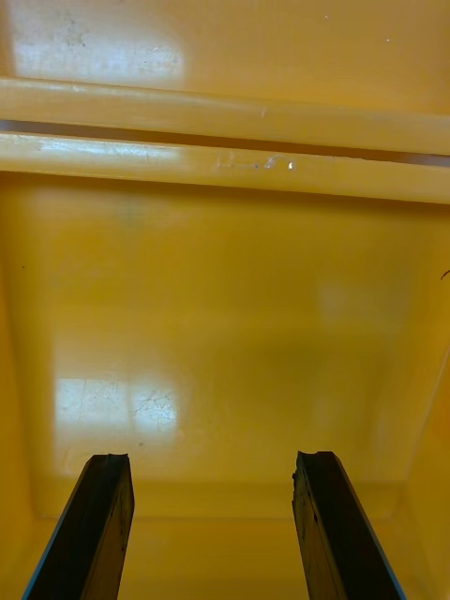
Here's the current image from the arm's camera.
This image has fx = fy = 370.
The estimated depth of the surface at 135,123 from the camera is 14cm.
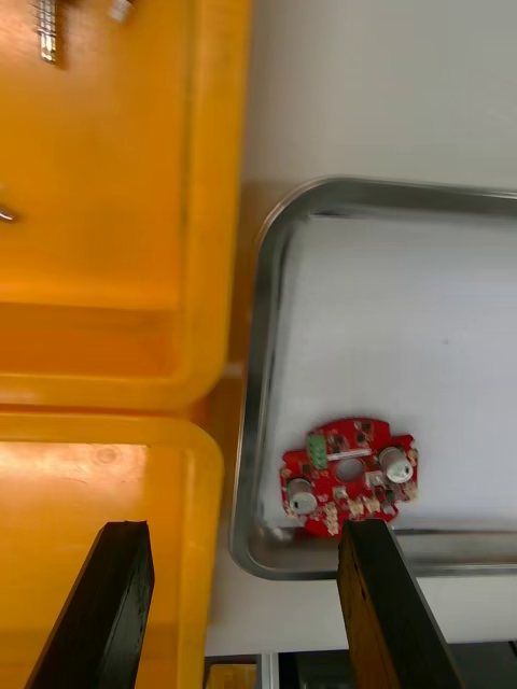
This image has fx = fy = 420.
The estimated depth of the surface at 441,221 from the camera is 22cm.
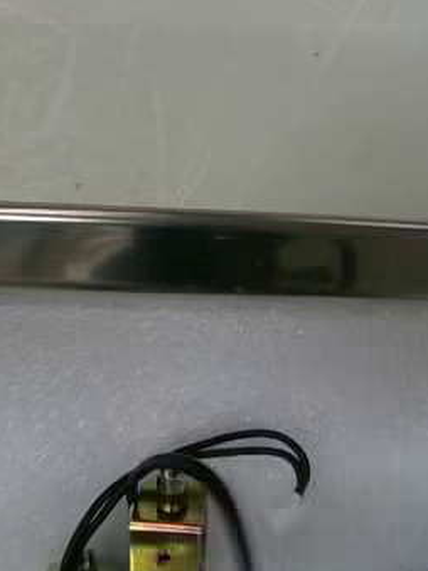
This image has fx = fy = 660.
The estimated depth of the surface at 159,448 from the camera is 13cm.
